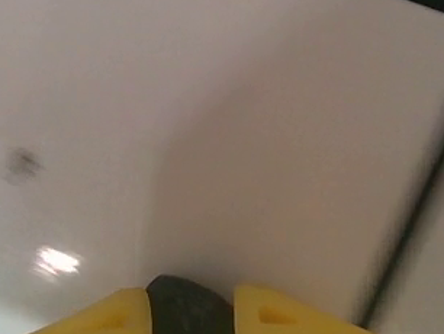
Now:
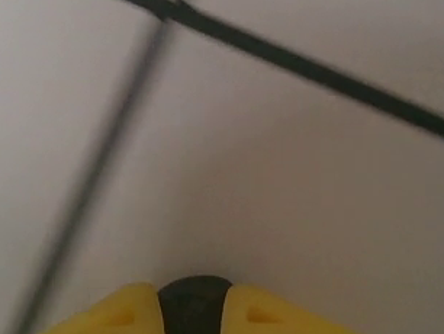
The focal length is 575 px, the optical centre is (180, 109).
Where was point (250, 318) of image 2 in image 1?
on the gripper
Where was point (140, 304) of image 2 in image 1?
on the gripper
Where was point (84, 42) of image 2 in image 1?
out of view
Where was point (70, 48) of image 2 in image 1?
out of view
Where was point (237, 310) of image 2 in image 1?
on the gripper
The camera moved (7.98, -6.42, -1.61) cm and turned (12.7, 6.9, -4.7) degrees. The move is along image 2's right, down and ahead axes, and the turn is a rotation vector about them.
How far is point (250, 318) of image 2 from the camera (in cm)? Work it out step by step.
Match in image 1: it moves with the camera, so can't triangulate
Depth by eye ≈ 8.0 cm
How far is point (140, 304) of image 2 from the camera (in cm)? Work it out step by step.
Match in image 1: it moves with the camera, so can't triangulate
Depth by eye ≈ 8.3 cm
